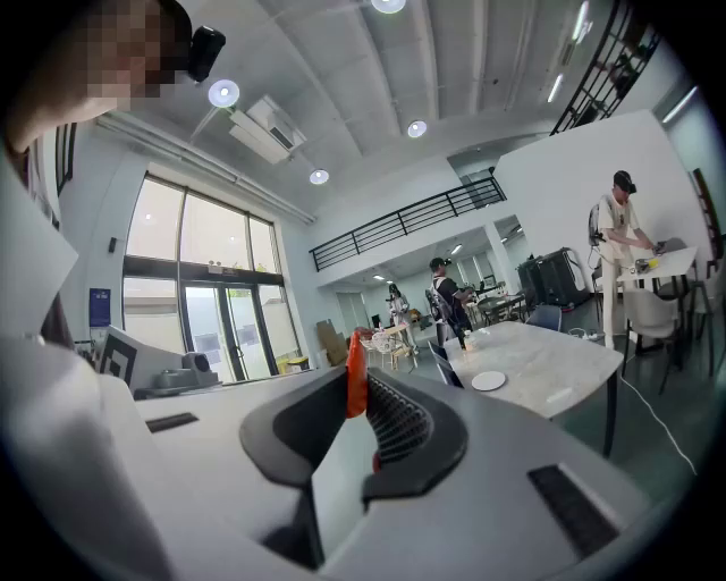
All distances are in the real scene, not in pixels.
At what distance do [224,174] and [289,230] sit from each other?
244.6 centimetres

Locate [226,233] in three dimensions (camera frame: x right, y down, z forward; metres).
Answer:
(-3.012, -1.203, 3.168)

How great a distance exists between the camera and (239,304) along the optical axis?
3.114 m

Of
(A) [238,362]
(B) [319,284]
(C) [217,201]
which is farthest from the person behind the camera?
(B) [319,284]

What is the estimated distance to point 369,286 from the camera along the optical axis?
23.334 ft

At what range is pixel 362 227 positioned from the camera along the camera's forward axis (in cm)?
498.5

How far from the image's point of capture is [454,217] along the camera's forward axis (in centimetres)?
409.4

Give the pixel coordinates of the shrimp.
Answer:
(356, 373)

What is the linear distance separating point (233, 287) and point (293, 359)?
2191mm

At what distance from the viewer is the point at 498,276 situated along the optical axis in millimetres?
5733

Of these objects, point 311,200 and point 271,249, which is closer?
point 271,249

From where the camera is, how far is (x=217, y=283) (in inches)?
107.61

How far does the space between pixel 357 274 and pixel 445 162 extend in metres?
4.416

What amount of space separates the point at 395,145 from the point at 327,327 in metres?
6.181

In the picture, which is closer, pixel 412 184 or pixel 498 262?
pixel 498 262

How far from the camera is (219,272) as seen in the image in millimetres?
2768

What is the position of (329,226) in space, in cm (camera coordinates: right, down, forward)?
(-104.0, -200.1, 543.7)

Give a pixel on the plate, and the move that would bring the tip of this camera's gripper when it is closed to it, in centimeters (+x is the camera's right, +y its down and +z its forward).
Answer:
(489, 380), offset (59.1, 37.4, 50.9)

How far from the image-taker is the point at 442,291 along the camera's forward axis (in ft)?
6.032
